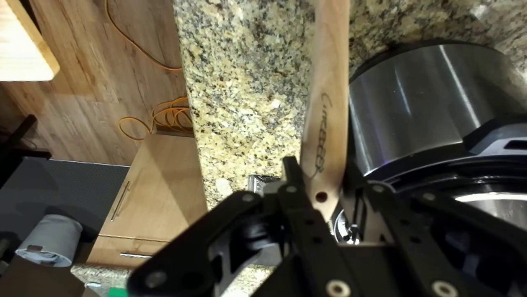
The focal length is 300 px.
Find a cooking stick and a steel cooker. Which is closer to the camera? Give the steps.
Cooking stick: pixel (329, 103), depth ≈ 14.7 cm
Steel cooker: pixel (416, 103), depth ≈ 27.9 cm
Comparison: 14.7 < 27.9
Closer: cooking stick
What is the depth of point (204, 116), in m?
0.485
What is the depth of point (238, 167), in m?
0.583
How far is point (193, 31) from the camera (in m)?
0.375
